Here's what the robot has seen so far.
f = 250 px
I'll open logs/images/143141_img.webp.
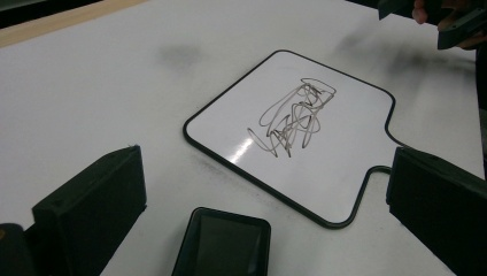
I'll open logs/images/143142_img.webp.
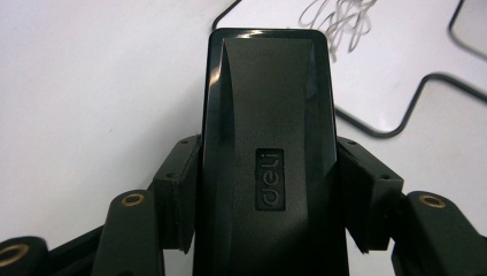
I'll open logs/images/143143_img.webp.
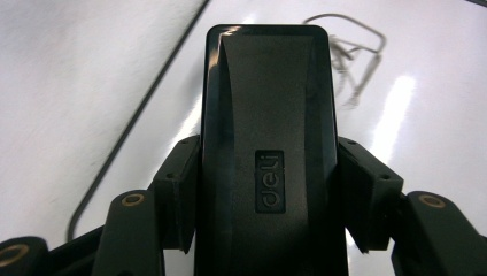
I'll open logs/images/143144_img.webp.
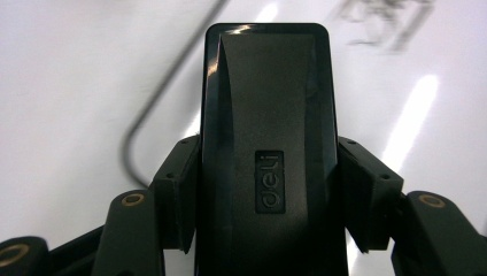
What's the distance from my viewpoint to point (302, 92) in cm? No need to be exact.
8 cm.
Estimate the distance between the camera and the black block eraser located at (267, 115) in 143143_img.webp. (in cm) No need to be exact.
8 cm.
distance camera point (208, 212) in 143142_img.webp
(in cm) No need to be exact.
8 cm.
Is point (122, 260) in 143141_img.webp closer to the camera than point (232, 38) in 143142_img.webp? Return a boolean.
False
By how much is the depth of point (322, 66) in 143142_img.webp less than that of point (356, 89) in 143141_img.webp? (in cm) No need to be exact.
21 cm.
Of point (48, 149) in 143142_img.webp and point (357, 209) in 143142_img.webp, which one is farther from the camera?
Point (48, 149) in 143142_img.webp.
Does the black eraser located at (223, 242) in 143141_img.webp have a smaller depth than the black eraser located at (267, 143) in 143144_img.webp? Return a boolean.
False
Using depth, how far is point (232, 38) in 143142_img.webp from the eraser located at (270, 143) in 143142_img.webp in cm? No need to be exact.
4 cm.
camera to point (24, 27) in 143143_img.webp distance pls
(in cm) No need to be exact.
15 cm.
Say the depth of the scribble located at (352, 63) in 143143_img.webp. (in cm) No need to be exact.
13 cm.
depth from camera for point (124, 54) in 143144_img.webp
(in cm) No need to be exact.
14 cm.
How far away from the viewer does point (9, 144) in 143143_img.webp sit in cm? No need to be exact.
13 cm.
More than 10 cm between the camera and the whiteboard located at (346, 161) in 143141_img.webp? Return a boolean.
True
